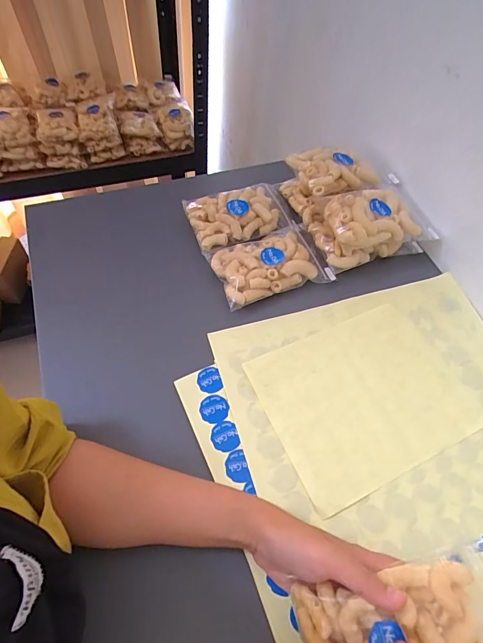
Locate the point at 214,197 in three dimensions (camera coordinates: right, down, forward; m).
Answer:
(-0.036, -0.168, 0.501)

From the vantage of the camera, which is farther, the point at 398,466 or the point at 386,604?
the point at 398,466

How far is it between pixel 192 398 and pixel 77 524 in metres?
0.145

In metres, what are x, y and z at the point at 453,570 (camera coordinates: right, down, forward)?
(0.137, 0.161, 0.240)

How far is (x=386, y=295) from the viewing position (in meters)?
0.461

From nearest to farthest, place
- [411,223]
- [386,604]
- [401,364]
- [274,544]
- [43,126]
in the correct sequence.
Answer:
[386,604], [274,544], [401,364], [411,223], [43,126]

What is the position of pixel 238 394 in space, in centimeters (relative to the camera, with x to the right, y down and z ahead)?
(-0.3, 7.5, 38.4)

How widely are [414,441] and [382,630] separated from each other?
175 mm

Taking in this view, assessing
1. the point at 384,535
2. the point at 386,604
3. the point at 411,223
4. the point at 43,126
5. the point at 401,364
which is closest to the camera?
the point at 386,604

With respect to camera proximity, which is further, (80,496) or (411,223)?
(411,223)

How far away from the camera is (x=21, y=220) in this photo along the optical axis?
1.416 m

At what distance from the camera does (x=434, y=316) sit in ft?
1.472

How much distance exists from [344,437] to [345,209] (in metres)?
0.270

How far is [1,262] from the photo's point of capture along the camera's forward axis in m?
1.254

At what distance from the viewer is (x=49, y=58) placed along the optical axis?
1.002 m

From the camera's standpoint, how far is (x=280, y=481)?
0.340 meters

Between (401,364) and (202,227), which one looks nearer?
(401,364)

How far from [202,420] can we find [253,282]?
0.550 ft

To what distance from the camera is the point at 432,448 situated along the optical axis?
362mm

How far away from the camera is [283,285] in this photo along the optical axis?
1.475ft

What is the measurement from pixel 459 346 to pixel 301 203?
27.1cm

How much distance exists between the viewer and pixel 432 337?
16.98 inches

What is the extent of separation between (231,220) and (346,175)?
6.39 inches
